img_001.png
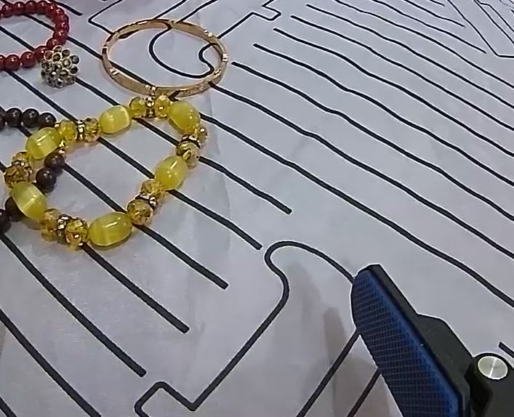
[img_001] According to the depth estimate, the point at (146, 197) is 5.9 inches from the camera.
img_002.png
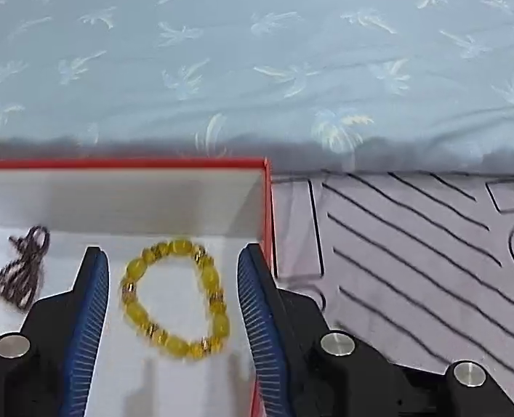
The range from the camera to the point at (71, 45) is 14.9 inches.
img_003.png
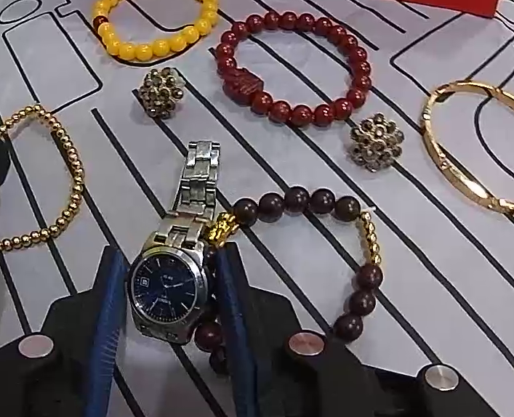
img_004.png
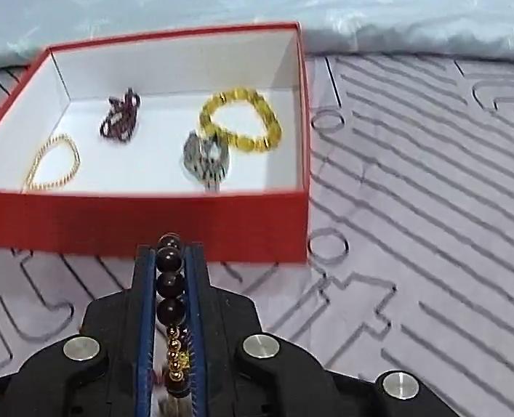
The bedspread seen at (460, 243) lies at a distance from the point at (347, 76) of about 7.4 inches.
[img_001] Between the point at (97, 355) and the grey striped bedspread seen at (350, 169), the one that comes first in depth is the point at (97, 355).
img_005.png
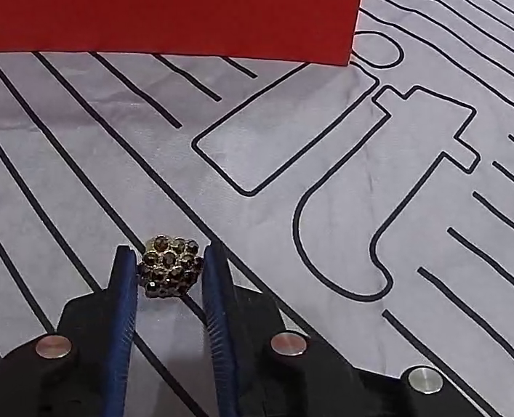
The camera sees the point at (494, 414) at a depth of 4.3 inches.
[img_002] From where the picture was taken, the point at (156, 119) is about 11.9 inches away.
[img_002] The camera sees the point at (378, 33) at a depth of 14.2 inches.
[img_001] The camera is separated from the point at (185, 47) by 8.2 inches.
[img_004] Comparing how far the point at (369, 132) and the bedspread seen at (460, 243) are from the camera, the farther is the point at (369, 132).
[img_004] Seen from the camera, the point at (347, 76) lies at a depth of 15.2 inches.
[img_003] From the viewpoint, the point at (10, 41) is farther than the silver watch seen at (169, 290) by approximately 2.9 inches.
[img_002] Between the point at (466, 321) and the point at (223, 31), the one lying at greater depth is the point at (223, 31).
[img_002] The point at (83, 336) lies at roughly 3.4 inches from the camera.
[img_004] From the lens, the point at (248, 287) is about 10.4 inches away.
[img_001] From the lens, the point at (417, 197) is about 6.6 inches away.
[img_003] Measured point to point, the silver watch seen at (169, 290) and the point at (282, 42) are 4.6 inches apart.
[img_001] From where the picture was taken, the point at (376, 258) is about 6.0 inches away.
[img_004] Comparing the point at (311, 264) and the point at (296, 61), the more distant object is the point at (296, 61).
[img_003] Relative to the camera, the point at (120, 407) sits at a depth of 4.3 inches.
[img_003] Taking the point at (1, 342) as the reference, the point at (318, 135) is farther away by 1.6 inches.
